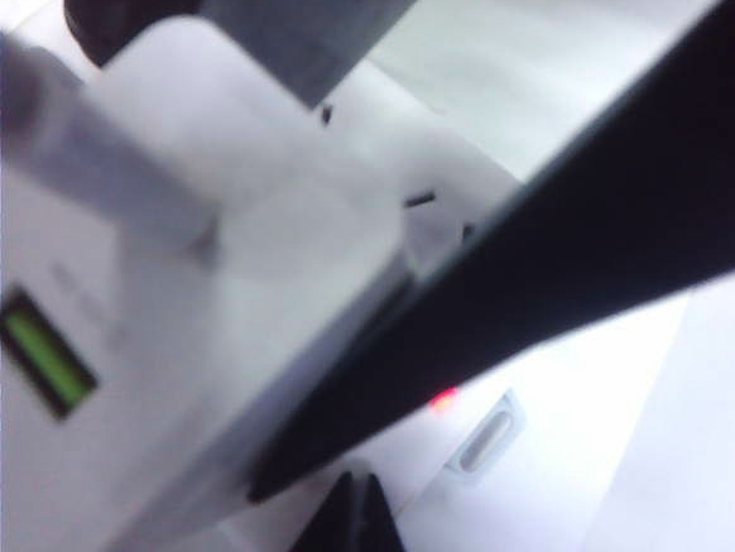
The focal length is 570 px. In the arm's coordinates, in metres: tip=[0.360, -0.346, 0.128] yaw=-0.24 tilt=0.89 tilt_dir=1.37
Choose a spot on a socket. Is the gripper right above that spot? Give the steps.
Socket: at (485, 441)
Going straight down, the gripper lands at: (358, 480)
Gap right in the picture: about 0.023 m
Gap up in the picture: about 0.009 m
Picture right, in the arm's axes = (cos(yaw), sin(yaw)) = (cos(-0.24), sin(-0.24)) = (0.971, -0.238)
Picture up, in the arm's axes = (-sin(yaw), cos(yaw)) = (0.238, 0.971)
Move = gap right * picture right + gap up * picture up = 0.023 * (0.971, -0.238) + 0.009 * (0.238, 0.971) = (0.024, 0.003) m
Target = tip + move = (0.360, -0.346) + (0.024, 0.003) = (0.384, -0.343) m
Length of the move = sqrt(0.024^2 + 0.003^2) = 0.024 m
Lined up (within 0.02 m)? 0.024 >= 0.02, so no
